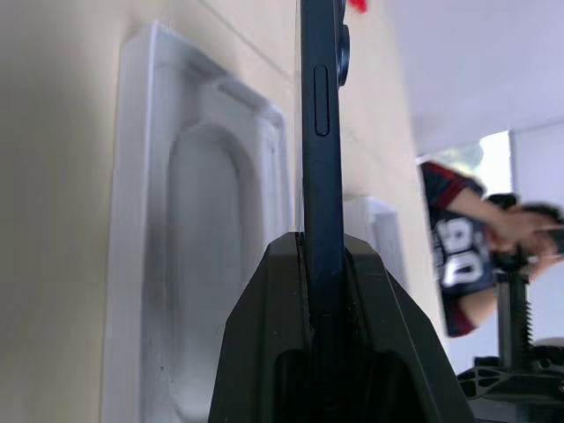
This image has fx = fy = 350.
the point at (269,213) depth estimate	21 cm
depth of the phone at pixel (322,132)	8 cm
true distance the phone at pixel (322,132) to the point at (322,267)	3 cm
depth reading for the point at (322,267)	7 cm
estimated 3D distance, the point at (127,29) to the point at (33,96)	6 cm
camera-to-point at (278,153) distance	23 cm
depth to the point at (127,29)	14 cm
